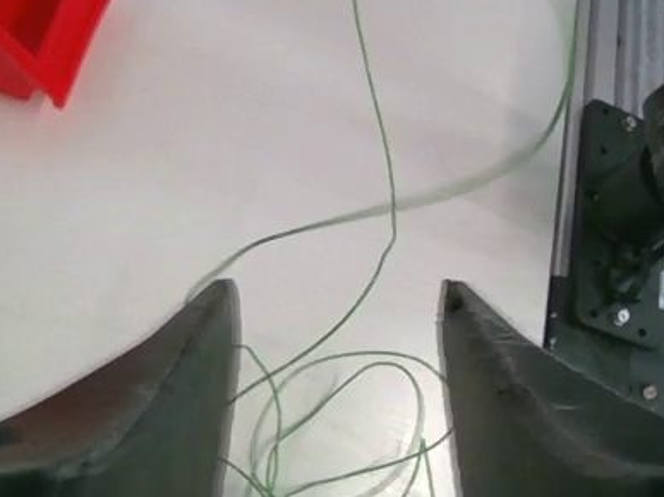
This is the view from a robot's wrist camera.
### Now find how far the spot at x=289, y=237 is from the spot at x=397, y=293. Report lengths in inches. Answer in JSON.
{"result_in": 3}

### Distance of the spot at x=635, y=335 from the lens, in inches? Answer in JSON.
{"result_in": 20}

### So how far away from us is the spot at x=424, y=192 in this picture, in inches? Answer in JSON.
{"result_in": 20}

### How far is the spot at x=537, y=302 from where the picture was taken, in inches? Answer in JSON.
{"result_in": 20}

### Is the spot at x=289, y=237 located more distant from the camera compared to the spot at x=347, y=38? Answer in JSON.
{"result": false}

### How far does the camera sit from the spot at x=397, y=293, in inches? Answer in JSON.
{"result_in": 19}

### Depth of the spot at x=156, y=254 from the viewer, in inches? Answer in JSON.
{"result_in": 17}

